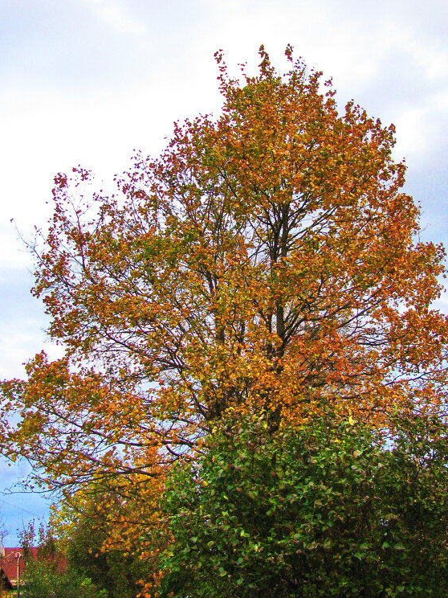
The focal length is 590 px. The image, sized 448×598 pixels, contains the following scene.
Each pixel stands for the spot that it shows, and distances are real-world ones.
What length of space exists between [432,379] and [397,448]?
17.5 ft

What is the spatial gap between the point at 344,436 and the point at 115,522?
254 inches

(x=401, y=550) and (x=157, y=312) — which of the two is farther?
(x=157, y=312)

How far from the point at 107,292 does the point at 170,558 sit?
23.6ft

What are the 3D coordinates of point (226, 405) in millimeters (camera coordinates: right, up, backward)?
(44, -2350, -13048)

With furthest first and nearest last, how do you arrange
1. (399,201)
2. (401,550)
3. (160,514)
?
(399,201)
(160,514)
(401,550)

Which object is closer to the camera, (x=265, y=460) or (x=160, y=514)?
(x=265, y=460)

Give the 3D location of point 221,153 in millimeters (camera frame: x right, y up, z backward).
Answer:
(-50, 3585, -14541)

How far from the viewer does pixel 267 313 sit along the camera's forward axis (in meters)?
13.7

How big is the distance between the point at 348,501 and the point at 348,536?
0.52 metres

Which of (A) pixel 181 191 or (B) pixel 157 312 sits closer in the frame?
(B) pixel 157 312

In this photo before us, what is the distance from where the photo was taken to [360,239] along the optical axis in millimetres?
13542

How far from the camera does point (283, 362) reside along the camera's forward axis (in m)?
11.9

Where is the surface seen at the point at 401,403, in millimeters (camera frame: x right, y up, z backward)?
(2963, -1740, -9878)

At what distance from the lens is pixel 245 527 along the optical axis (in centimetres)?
822

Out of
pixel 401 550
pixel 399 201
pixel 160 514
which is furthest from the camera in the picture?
pixel 399 201

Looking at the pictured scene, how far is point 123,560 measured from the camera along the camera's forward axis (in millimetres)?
25997

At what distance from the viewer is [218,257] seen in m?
14.7

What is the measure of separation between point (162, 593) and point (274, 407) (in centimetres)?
389

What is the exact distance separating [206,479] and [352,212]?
27.5 feet

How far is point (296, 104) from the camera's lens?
50.5 feet

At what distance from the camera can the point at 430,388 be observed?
12733 millimetres

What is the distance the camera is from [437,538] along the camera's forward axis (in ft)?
25.3
